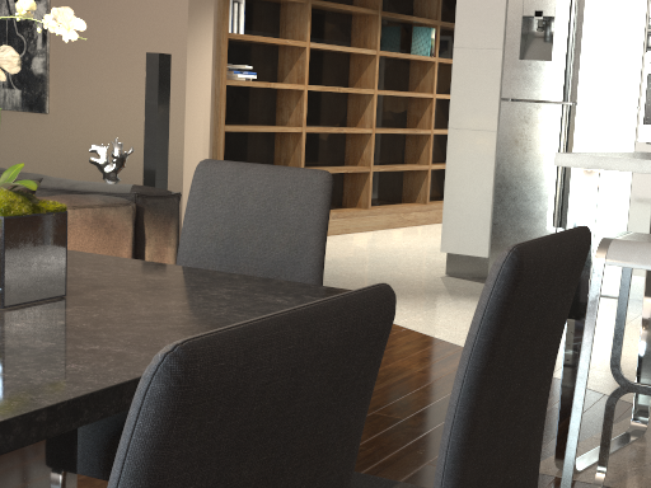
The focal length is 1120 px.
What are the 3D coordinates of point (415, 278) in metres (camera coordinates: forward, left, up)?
(7.08, -0.57, -0.22)

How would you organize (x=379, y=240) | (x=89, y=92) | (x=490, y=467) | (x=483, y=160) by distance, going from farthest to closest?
1. (x=379, y=240)
2. (x=89, y=92)
3. (x=483, y=160)
4. (x=490, y=467)

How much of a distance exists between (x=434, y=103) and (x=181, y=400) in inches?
370

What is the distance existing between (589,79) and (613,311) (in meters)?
1.45

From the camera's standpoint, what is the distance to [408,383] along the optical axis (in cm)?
449

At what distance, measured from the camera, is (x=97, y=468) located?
2218 mm

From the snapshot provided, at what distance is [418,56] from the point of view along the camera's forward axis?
971 centimetres

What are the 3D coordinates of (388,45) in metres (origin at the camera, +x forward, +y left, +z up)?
(9.79, -0.56, 1.74)

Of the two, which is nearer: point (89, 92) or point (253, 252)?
point (253, 252)

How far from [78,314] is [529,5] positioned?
5505 mm

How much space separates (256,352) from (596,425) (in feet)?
11.1

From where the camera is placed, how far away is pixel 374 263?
7632mm

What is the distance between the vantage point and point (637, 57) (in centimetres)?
656

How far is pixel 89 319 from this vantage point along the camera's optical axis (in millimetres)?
1801

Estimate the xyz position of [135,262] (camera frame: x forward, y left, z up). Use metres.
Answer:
(2.39, 0.40, -0.04)

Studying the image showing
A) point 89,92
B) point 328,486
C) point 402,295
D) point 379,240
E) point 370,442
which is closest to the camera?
point 328,486

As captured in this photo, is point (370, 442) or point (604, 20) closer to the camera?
point (370, 442)

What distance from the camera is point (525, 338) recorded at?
149cm

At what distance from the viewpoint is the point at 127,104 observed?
26.0 ft

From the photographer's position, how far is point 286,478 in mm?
949

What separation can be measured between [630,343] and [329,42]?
14.8 feet

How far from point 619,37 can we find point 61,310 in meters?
5.38

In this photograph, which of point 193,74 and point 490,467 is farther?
point 193,74
